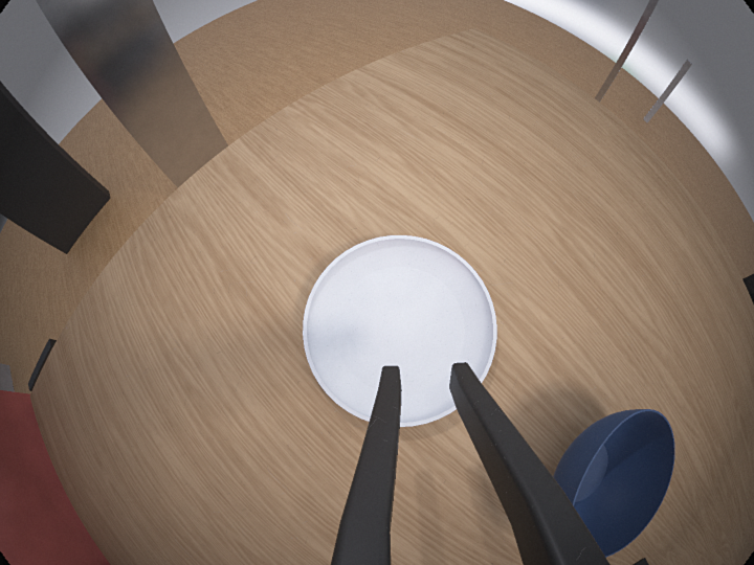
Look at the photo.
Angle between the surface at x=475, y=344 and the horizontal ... 21°
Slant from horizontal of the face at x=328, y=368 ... 25°
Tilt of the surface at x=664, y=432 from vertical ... 2°
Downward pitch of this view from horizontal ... 72°
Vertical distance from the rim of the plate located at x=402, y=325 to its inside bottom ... 1 cm
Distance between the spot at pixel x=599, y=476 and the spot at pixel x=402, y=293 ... 26 cm
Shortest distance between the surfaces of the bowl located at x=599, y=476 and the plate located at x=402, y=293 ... 9 cm
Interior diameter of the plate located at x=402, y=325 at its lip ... 14 cm
